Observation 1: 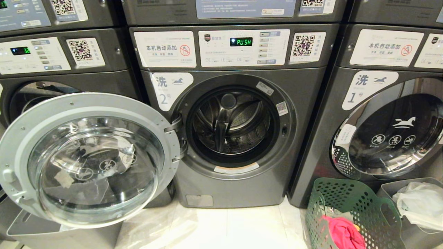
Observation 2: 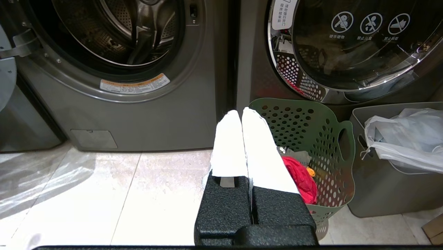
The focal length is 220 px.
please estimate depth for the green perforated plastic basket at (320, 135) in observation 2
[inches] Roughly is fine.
Roughly 32 inches from the viewpoint.
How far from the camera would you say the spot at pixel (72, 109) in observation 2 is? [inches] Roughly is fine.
Estimated at 32 inches.
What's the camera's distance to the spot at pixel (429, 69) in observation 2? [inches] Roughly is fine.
Roughly 27 inches.
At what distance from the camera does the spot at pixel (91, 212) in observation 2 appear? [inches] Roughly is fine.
Looks like 32 inches.
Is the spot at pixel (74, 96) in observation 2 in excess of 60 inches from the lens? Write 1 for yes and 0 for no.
0
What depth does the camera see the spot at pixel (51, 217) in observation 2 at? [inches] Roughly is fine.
Maybe 32 inches.
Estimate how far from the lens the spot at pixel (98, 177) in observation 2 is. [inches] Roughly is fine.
36 inches or so.
